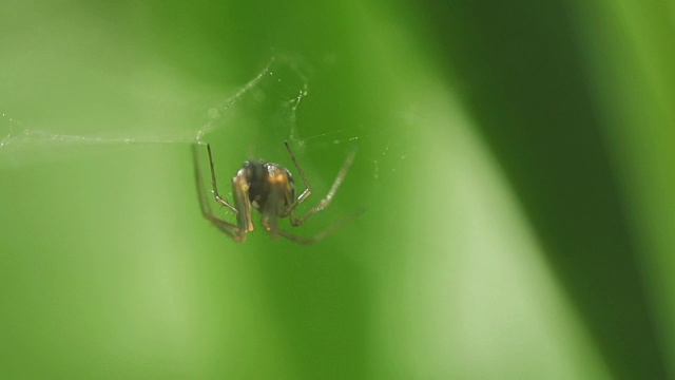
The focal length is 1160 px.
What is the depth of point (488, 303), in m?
0.09
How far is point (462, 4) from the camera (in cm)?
9.3
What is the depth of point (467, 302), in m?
0.09
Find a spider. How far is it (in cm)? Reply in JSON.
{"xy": [267, 198], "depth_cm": 8.5}
